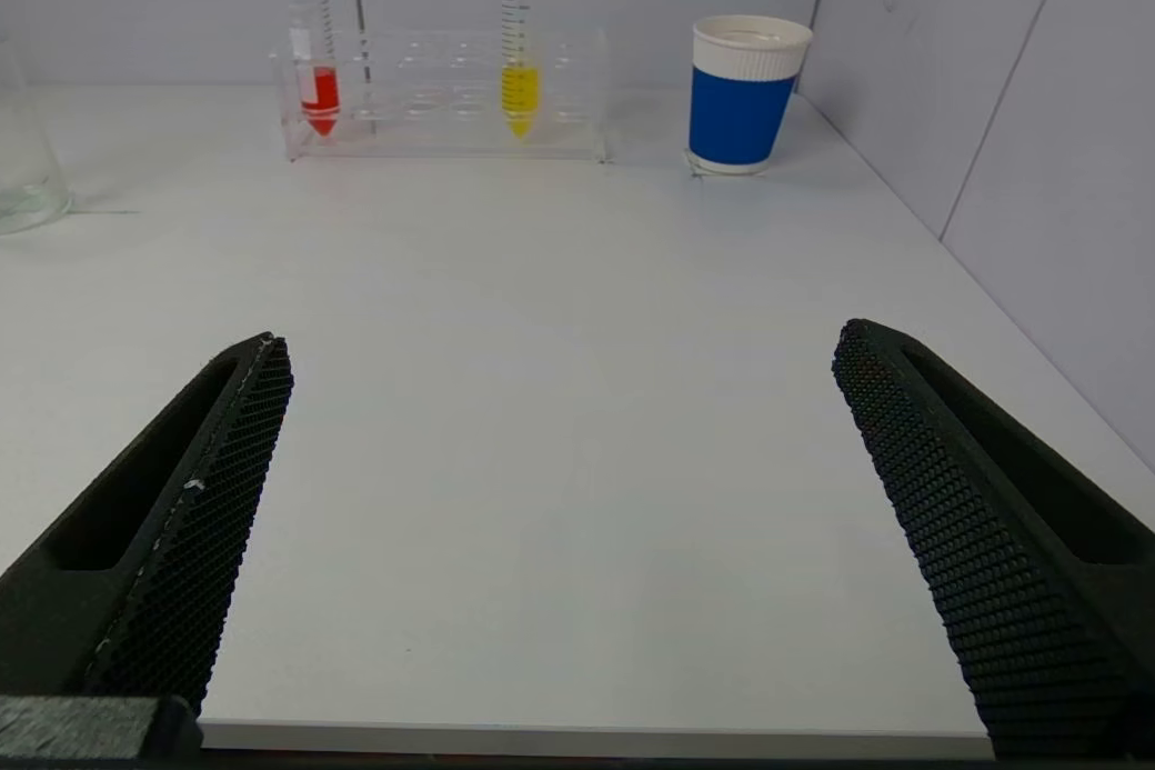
Give me a length estimate for the blue-and-white cup seen at (751, 46).
Answer: 0.109 m
How wide is the blue-and-white cup seen at (751, 46), for grasping purposes?
Answer: 0.063 m
For this image, determine the depth of the blue-and-white cup seen at (751, 46).
Answer: 0.456 m
